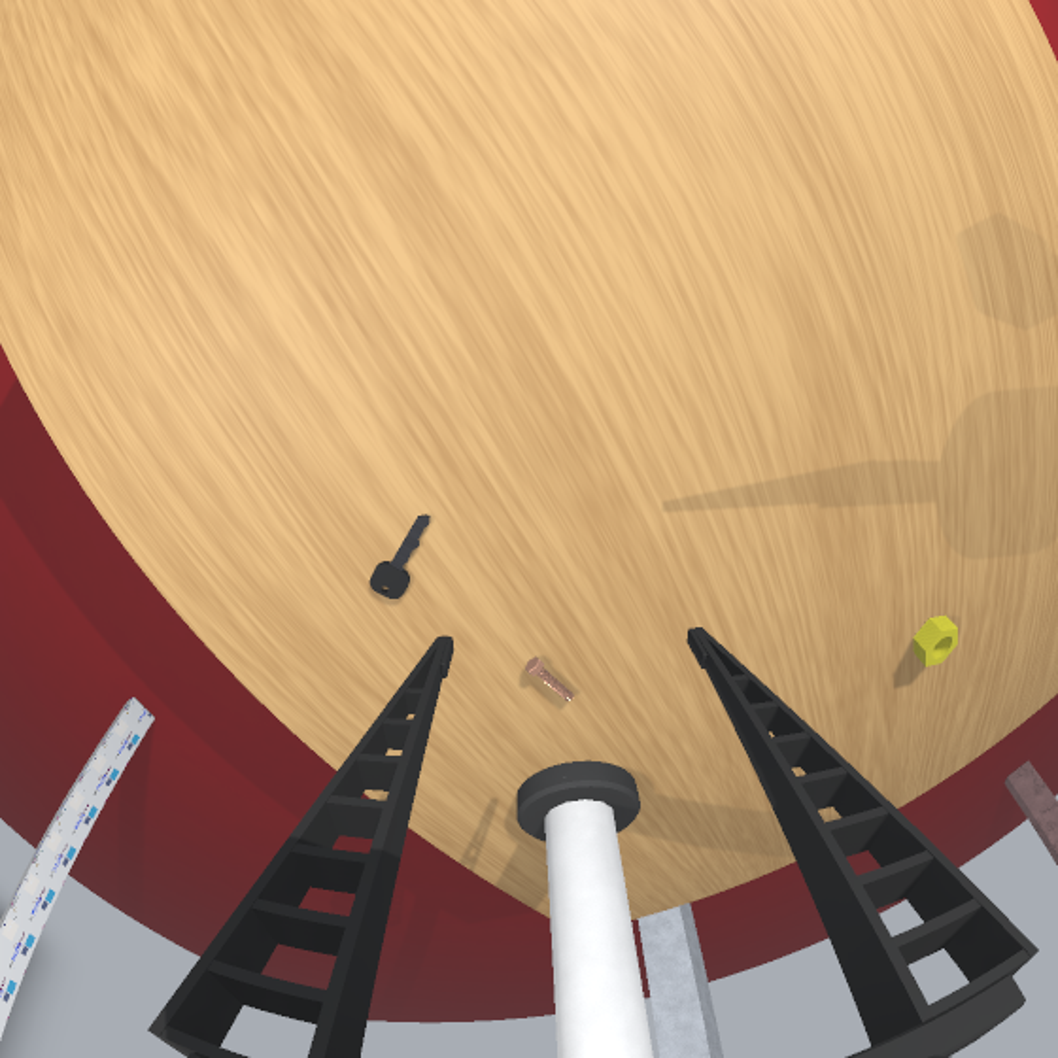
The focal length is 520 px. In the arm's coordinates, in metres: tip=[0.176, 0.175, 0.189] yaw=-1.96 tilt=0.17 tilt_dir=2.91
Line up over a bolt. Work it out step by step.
Bolt: pixel (548, 679)
Spot straight below the gripper: (547, 488)
Gap right in the image ≈ 0.000 m
Gap up in the image ≈ -0.111 m
Image right, in the arm's axes = (cos(yaw), sin(yaw)) = (cos(-1.96), sin(-1.96)) = (-0.379, -0.925)
Image up, in the arm's axes = (-sin(yaw), cos(yaw)) = (0.925, -0.379)
Move = gap right · image right + gap up · image up = 0.000 · (-0.379, -0.925) + (-0.111) · (0.925, -0.379) = (-0.103, 0.042) m
New position = tip + move = (0.176, 0.175) + (-0.103, 0.042) = (0.073, 0.217) m
Distance to move = √((-0.103)² + 0.042²) = 0.111 m
Lined up to begin with (within 0.02 m)? 0.111 ≥ 0.02, so no
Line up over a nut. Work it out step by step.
Nut: pixel (932, 635)
Spot straight below the gripper: (547, 488)
Gap right in the image ≈ 0.272 m
Gap up in the image ≈ -0.108 m
Image right, in the arm's axes = (cos(yaw), sin(yaw)) = (cos(-1.96), sin(-1.96)) = (-0.379, -0.925)
Image up, in the arm's axes = (-sin(yaw), cos(yaw)) = (0.925, -0.379)
Move = gap right · image right + gap up · image up = 0.272 · (-0.379, -0.925) + (-0.108) · (0.925, -0.379) = (-0.203, -0.211) m
New position = tip + move = (0.176, 0.175) + (-0.203, -0.211) = (-0.027, -0.036) m
Distance to move = √((-0.203)² + (-0.211)²) = 0.293 m
Lined up to begin with (within 0.02 m)? 0.293 ≥ 0.02, so no
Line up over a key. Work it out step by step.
Key: pixel (395, 567)
Spot straight below the gripper: (547, 488)
Gap right in the image ≈ -0.075 m
Gap up in the image ≈ -0.038 m
Image right, in the arm's axes = (cos(yaw), sin(yaw)) = (cos(-1.96), sin(-1.96)) = (-0.379, -0.925)
Image up, in the arm's axes = (-sin(yaw), cos(yaw)) = (0.925, -0.379)
Move = gap right · image right + gap up · image up = -0.075 · (-0.379, -0.925) + (-0.038) · (0.925, -0.379) = (-0.007, 0.084) m
New position = tip + move = (0.176, 0.175) + (-0.007, 0.084) = (0.169, 0.259) m
Distance to move = √((-0.007)² + 0.084²) = 0.084 m
Lined up to begin with (within 0.02 m)? 0.084 ≥ 0.02, so no
